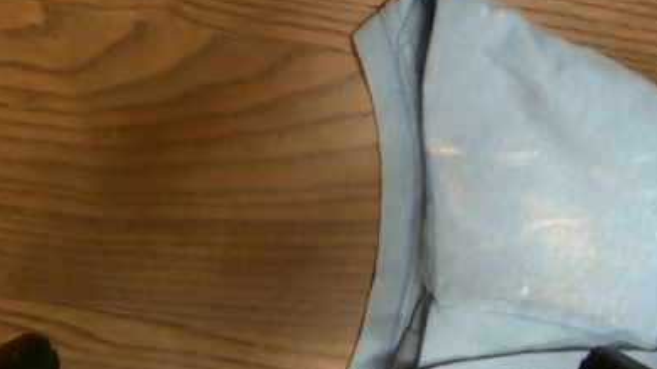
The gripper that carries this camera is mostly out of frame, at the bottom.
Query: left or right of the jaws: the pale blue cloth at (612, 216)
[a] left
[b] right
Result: [b]
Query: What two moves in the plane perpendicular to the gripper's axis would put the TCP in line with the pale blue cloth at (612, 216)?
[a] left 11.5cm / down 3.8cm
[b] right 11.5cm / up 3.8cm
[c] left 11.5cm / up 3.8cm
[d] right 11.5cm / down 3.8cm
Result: [d]
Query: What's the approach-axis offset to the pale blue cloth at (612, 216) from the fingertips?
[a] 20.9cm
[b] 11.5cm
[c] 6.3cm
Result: [b]
